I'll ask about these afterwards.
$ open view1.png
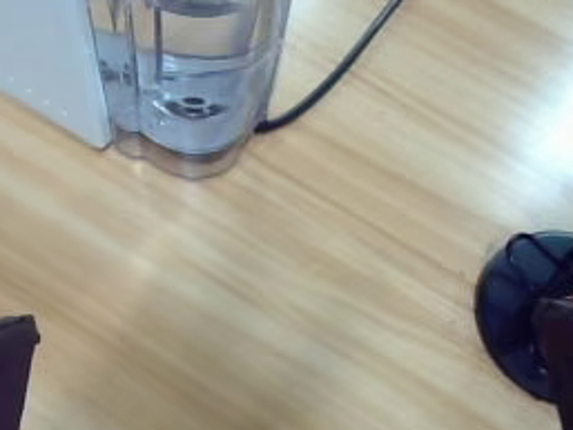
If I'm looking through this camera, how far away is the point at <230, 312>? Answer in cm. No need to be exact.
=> about 37 centimeters
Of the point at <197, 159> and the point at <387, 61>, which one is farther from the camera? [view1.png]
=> the point at <387, 61>
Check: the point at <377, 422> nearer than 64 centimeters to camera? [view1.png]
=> yes
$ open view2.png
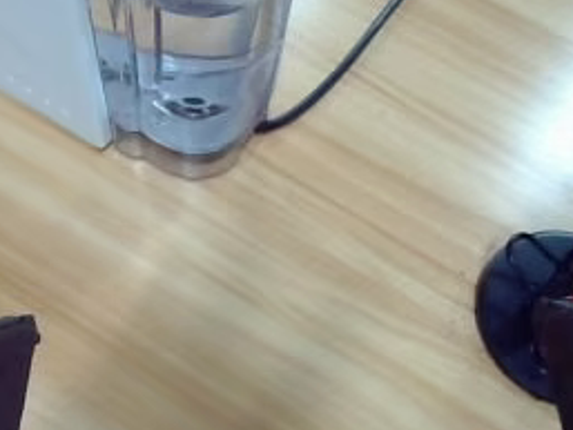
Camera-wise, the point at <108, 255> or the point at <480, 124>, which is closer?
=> the point at <108, 255>
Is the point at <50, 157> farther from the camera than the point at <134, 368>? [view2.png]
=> yes
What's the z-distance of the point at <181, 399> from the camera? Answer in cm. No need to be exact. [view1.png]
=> about 34 centimeters
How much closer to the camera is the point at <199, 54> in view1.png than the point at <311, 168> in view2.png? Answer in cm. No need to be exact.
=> 10 centimeters
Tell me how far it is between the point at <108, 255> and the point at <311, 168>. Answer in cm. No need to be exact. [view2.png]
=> about 13 centimeters
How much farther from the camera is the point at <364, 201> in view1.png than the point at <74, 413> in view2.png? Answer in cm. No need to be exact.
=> 9 centimeters
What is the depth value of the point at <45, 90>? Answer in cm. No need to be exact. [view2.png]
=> about 39 centimeters
